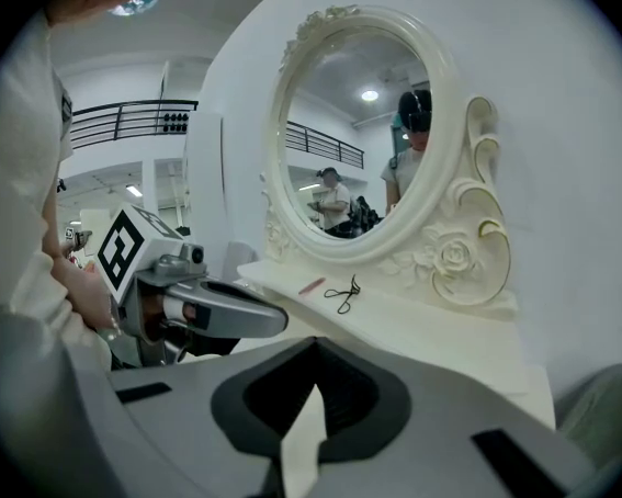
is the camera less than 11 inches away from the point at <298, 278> Nope.
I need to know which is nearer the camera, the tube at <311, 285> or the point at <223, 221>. The tube at <311, 285> is in front.
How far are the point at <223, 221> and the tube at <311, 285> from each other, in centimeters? That's roughly 105.6 centimeters.
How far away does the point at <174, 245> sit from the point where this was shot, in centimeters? Around 14.8 centimeters.
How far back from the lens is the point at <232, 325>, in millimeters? It's roughly 115 millimeters from the lens.
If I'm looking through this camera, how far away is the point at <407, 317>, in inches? It's 8.8 inches away.
